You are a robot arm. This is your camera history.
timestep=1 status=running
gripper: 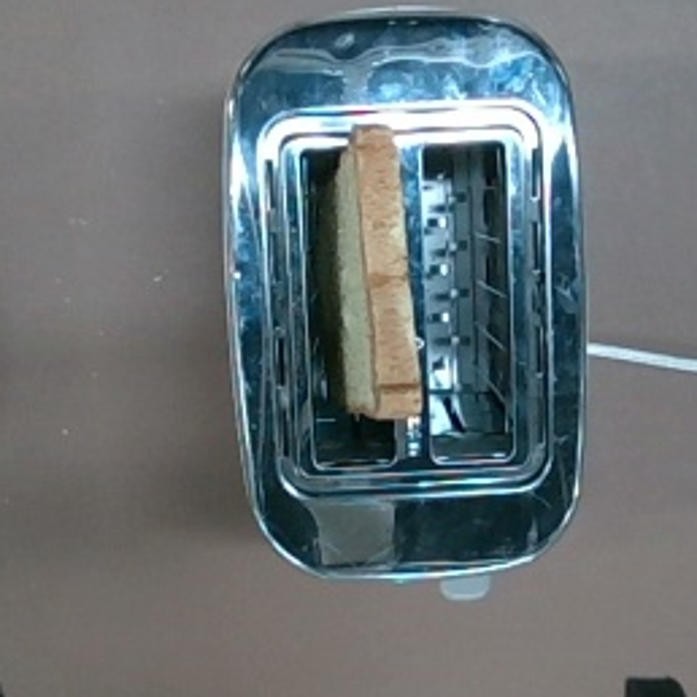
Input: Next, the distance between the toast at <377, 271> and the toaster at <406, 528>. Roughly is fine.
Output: 13cm
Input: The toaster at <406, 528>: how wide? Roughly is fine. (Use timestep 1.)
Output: 16cm
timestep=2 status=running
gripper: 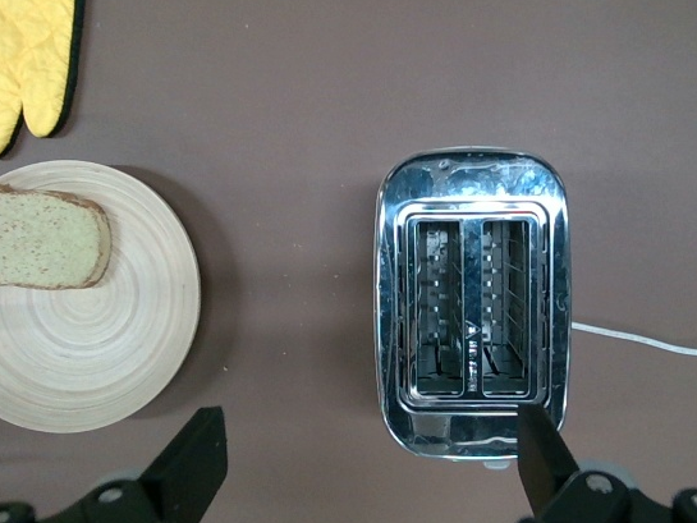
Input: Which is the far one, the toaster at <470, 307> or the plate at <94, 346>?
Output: the plate
